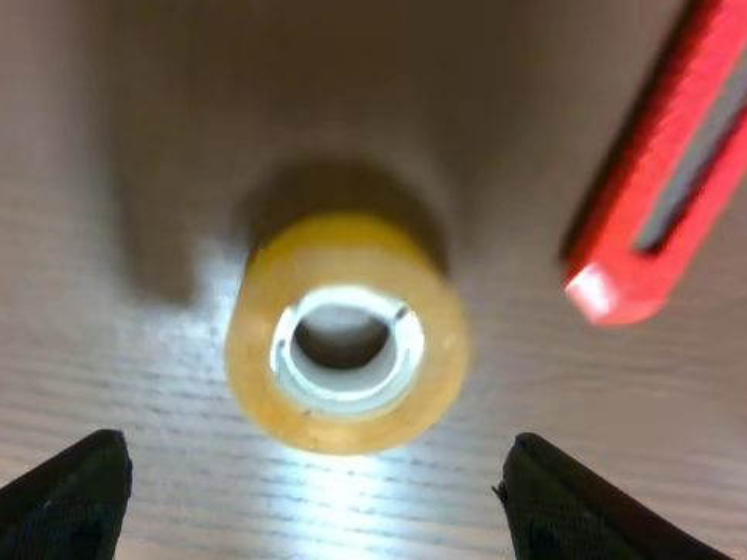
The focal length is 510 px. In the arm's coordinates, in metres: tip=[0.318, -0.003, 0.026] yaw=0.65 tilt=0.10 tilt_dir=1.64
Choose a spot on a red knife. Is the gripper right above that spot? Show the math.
Red knife: pixel (683, 156)
Spot straight below the gripper: (303, 388)
Error right in the picture ~ 0.084 m
Error up in the picture ~ 0.053 m
Picture right, in the arm's axes = (cos(yaw), sin(yaw)) = (cos(0.65), sin(0.65)) = (0.796, 0.605)
Picture up, in the arm's axes = (-sin(yaw), cos(yaw)) = (-0.605, 0.796)
Move = error right * picture right + error up * picture up = 0.084 * (0.796, 0.605) + 0.053 * (-0.605, 0.796) = (0.035, 0.093) m
Target = tip + move = (0.318, -0.003) + (0.035, 0.093) = (0.353, 0.090) m
Length of the move = sqrt(0.035**2 + 0.093**2) = 0.099 m
Lined up (within 0.02 m)? 0.099 >= 0.02, so no
